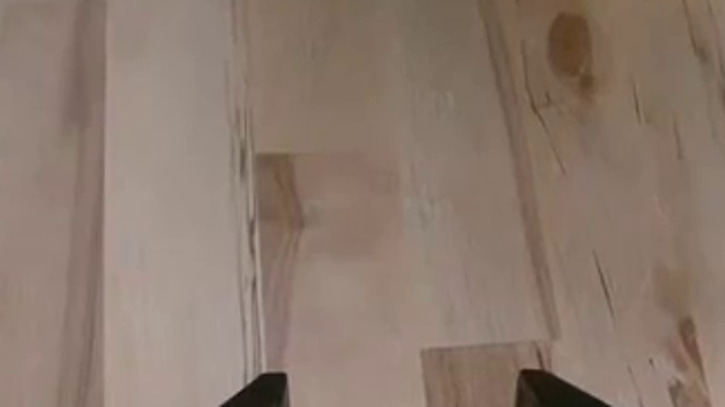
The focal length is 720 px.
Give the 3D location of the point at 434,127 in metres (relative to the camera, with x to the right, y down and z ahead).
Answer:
(0.023, -0.024, 0.238)

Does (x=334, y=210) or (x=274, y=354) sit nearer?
(x=274, y=354)

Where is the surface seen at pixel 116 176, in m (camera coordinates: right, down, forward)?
(-0.073, -0.008, 0.216)

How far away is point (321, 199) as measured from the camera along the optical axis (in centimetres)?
22.2

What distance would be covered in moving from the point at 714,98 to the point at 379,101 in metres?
0.119

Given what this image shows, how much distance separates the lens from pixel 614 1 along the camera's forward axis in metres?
0.271

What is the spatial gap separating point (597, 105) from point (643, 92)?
0.062 feet

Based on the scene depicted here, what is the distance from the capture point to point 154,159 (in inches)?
8.68

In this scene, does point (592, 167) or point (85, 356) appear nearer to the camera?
point (85, 356)

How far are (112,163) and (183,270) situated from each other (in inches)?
1.59

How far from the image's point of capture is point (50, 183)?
8.36 inches

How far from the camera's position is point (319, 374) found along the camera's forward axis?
20.0cm

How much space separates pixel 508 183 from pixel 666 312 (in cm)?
6.3

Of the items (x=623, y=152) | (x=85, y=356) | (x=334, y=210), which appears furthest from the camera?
(x=623, y=152)

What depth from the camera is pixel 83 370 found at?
0.192 meters

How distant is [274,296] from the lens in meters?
0.208

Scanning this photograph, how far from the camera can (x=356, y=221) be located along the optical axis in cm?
22.1

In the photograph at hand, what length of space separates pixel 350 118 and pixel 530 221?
0.214 feet

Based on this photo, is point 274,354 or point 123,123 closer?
point 274,354

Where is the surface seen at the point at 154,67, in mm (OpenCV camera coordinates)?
(-66, -43, 233)

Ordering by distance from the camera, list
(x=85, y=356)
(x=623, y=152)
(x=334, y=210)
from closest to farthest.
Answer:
(x=85, y=356)
(x=334, y=210)
(x=623, y=152)

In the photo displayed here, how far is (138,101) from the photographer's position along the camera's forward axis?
228mm

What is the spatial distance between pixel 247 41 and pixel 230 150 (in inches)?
1.59
